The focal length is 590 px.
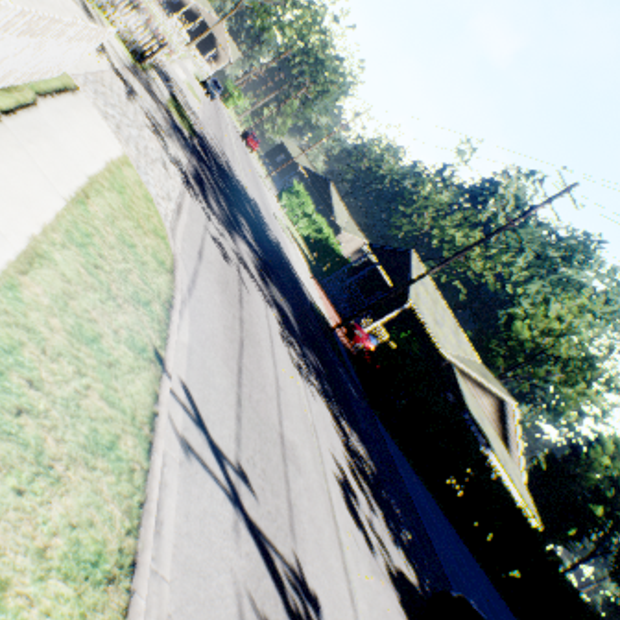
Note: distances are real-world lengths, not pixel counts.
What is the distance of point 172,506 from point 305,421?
6.88m

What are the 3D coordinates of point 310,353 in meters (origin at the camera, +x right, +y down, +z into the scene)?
(-0.09, 1.22, 18.14)

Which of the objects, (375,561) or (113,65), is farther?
(113,65)

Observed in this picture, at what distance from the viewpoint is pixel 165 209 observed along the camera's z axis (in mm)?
10746

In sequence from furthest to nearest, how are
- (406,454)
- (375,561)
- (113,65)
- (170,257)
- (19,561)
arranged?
(406,454) → (113,65) → (375,561) → (170,257) → (19,561)

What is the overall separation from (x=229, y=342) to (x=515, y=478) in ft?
118

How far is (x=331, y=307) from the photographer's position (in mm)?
39831

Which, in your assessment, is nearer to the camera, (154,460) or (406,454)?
(154,460)

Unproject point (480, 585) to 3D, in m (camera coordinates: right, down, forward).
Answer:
(6.17, 10.27, 25.03)

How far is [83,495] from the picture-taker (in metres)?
3.76

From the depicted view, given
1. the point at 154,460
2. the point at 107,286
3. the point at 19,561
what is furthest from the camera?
the point at 107,286

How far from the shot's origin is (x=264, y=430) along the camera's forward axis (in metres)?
8.94

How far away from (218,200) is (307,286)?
1278 cm

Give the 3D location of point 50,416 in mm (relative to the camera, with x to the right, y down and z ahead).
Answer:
(-1755, 710, 3844)

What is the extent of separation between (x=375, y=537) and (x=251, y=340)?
14.2ft

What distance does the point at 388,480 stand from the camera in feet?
58.1

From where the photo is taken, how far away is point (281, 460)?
29.2 ft

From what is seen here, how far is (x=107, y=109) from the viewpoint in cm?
1082

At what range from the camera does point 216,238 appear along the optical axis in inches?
557

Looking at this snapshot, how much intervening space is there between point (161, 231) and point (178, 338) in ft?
8.06

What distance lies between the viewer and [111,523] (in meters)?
3.90

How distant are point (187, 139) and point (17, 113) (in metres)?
14.3

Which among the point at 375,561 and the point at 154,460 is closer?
the point at 154,460
